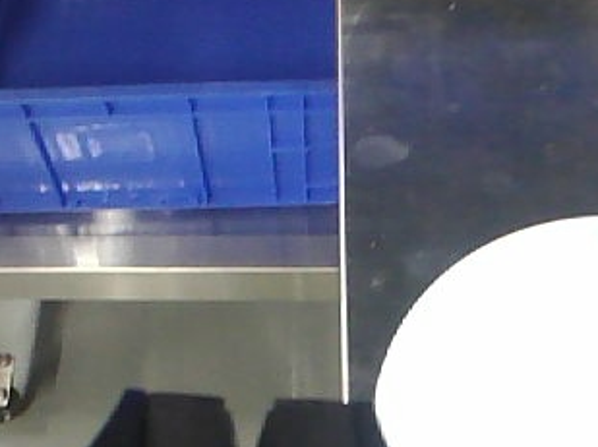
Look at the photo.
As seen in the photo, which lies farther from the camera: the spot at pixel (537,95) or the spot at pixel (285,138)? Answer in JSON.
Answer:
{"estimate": "spot at pixel (285,138)"}
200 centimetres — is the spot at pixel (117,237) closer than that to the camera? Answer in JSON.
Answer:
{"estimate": true}
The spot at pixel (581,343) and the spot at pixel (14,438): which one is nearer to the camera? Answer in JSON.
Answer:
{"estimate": "spot at pixel (581,343)"}
